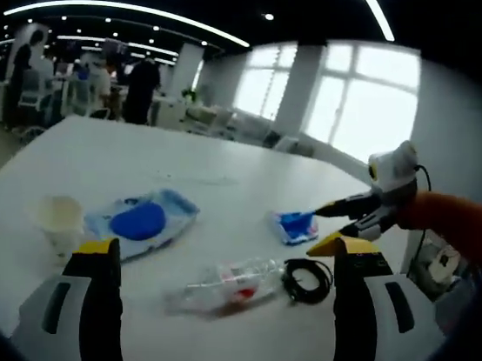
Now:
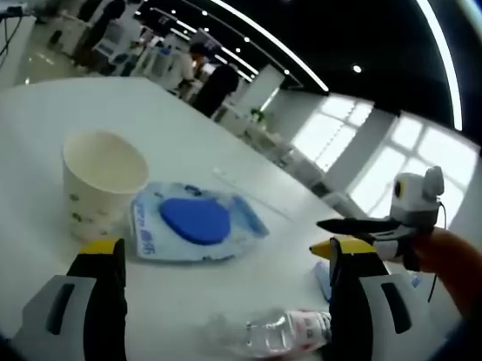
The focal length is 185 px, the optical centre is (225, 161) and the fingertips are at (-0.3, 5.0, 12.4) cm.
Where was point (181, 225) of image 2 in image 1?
[127, 232]
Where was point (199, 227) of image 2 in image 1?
[141, 227]
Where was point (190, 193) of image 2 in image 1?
[130, 204]
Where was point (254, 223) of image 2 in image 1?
[186, 206]
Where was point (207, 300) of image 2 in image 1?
[160, 276]
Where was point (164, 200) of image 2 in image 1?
[112, 218]
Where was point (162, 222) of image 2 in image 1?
[115, 235]
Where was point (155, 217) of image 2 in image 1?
[109, 234]
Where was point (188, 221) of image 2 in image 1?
[132, 226]
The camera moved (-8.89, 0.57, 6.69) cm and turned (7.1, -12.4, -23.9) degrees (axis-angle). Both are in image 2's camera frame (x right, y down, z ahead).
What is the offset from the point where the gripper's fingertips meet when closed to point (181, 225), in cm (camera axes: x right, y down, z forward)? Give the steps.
Match in image 1: (127, 232)
Lens distortion: too large to triangulate
Estimated depth ≈ 20.4 cm
Right of the camera ≈ -5.2 cm
Down from the camera ≈ 7.6 cm
From the fingertips = (right, down, depth) - fingertips = (-5.2, 7.6, 20.4) - (-0.3, 5.0, 12.4) = (-4.9, 2.6, 8.0) cm
If I closed now, would that point be between the fingertips? no
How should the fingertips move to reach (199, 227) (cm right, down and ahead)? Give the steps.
Match in image 1: (141, 227)
Lens distortion: too large to triangulate
Estimated depth ≈ 22.0 cm
Right of the camera ≈ -3.3 cm
Down from the camera ≈ 8.3 cm
From the fingertips = (right, down, depth) - fingertips = (-3.3, 8.3, 22.0) - (-0.3, 5.0, 12.4) = (-3.0, 3.3, 9.6) cm
If I closed now, would that point be between the fingertips? no
